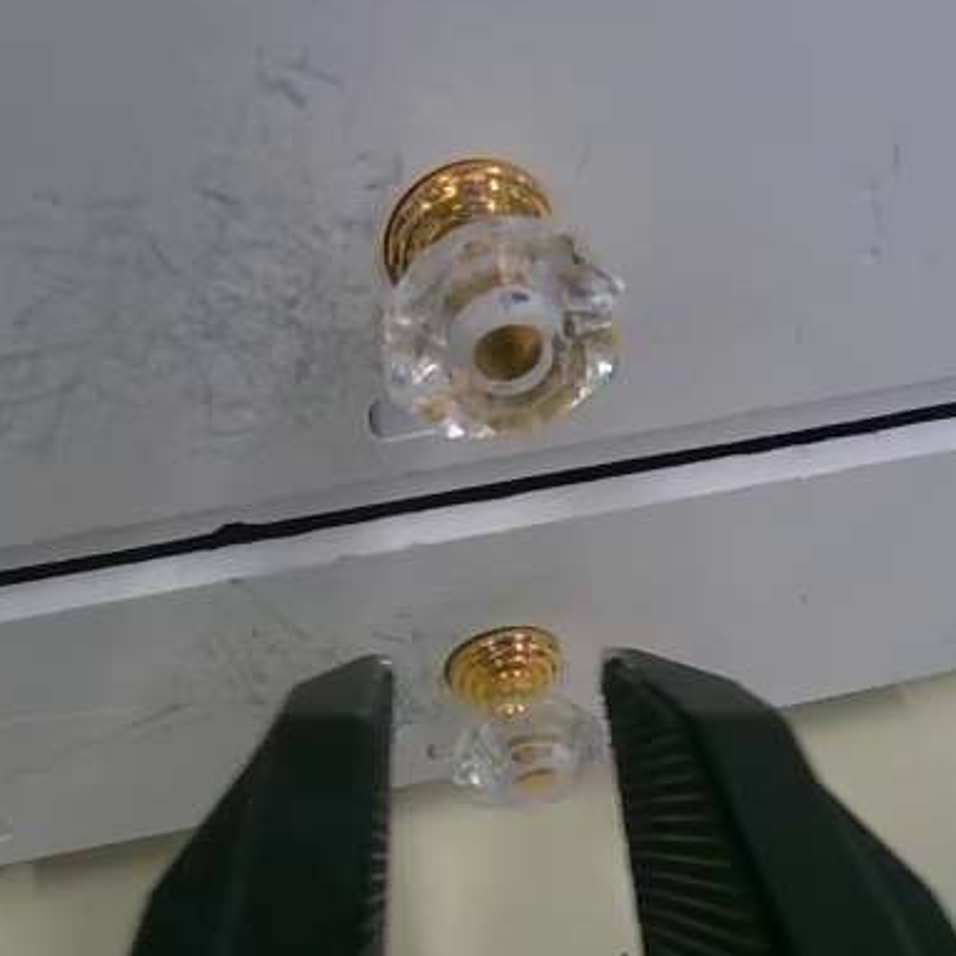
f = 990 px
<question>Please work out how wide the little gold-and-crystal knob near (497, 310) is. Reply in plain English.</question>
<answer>About 1.7 centimeters.</answer>
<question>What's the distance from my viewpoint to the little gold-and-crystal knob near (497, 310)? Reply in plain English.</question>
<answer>It's roughly 7.1 centimeters from the lens.</answer>
